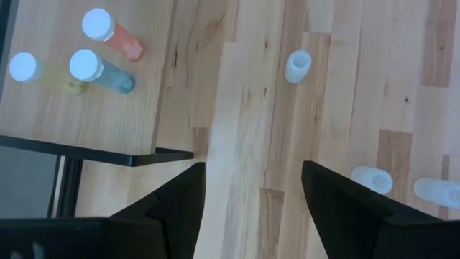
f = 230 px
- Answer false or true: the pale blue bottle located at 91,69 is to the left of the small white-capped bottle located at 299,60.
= true
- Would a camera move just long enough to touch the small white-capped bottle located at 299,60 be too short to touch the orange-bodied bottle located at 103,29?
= no
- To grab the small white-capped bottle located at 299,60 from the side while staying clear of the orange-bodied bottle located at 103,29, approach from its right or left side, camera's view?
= right
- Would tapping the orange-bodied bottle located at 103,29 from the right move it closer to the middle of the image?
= no
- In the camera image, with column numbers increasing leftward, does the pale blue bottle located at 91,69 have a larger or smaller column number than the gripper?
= larger
